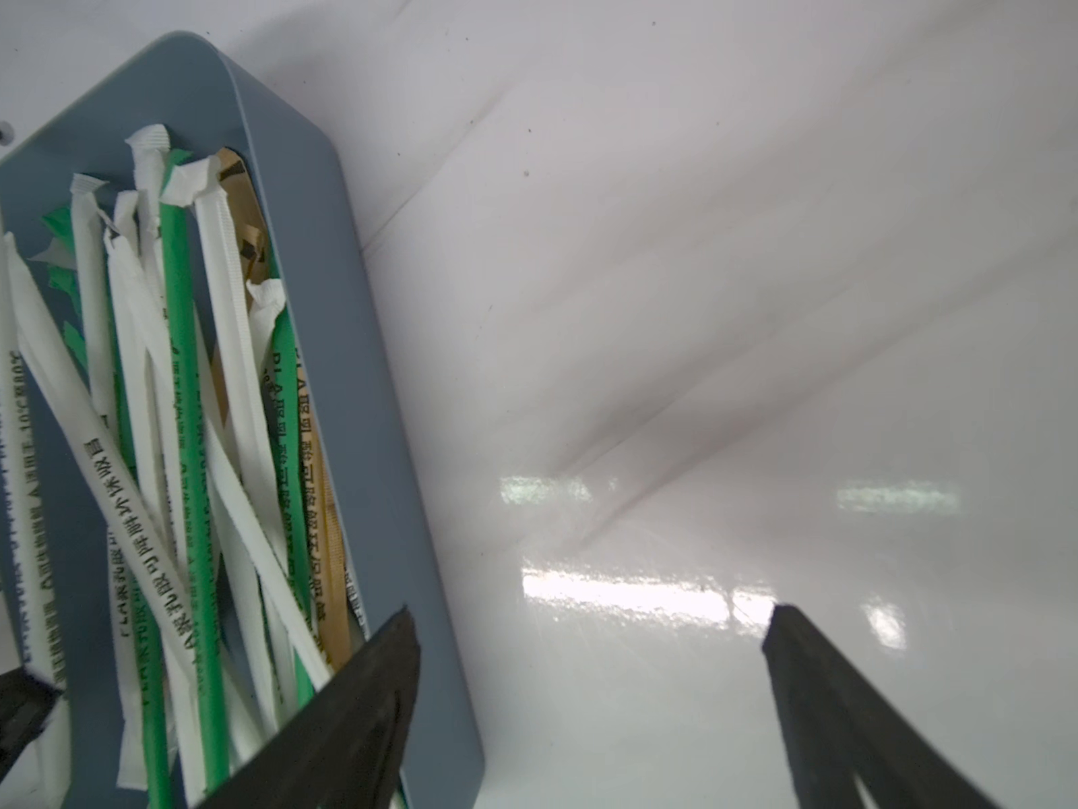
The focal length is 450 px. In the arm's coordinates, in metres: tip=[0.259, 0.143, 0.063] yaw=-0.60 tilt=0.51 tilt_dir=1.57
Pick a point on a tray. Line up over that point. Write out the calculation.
Tray: pixel (378, 421)
Spot straight below the gripper: (643, 556)
Offset right in the image ≈ -0.089 m
Offset up in the image ≈ 0.038 m
Image right, in the arm's axes = (cos(yaw), sin(yaw)) = (cos(-0.60), sin(-0.60)) = (0.825, -0.565)
Image up, in the arm's axes = (-sin(yaw), cos(yaw)) = (0.565, 0.825)
Move = offset right × image right + offset up × image up = -0.089 × (0.825, -0.565) + 0.038 × (0.565, 0.825) = (-0.052, 0.082) m
Target = tip + move = (0.259, 0.143) + (-0.052, 0.082) = (0.207, 0.225) m
Length of the move = √((-0.052)² + 0.082²) = 0.097 m
Lined up before moving (within 0.02 m)? 0.097 ≥ 0.02, so no
